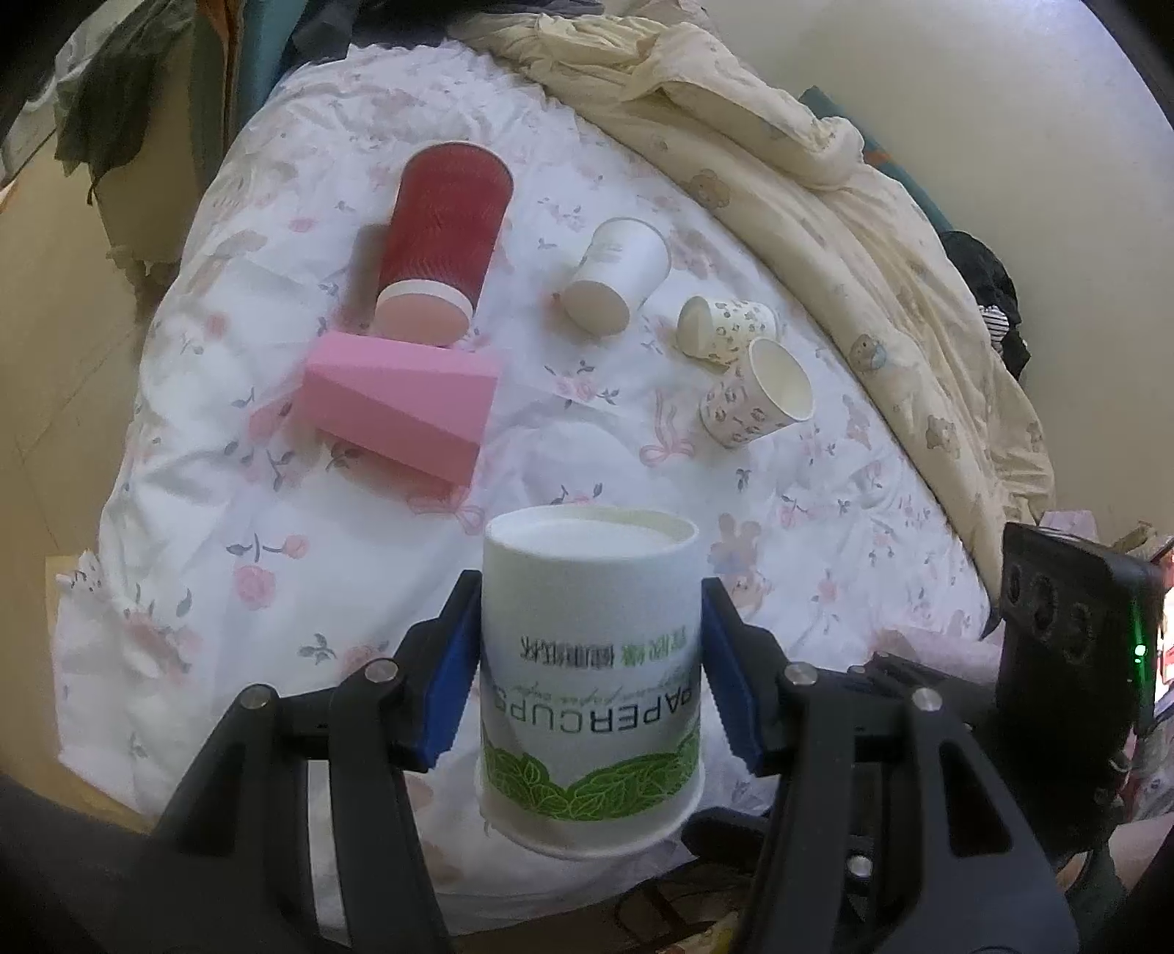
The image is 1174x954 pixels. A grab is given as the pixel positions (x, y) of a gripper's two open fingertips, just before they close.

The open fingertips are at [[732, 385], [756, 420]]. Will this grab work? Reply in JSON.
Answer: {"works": false, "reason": "too_narrow"}

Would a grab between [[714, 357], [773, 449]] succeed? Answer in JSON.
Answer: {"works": true}

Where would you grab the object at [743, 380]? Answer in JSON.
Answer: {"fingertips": [[719, 353], [787, 447]]}

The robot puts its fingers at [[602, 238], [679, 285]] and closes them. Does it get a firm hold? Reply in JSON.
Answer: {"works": false, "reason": "slips"}

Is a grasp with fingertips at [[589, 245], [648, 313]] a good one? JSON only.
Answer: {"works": false, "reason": "slips"}

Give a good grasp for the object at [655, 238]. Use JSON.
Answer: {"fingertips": [[575, 254], [659, 302]]}

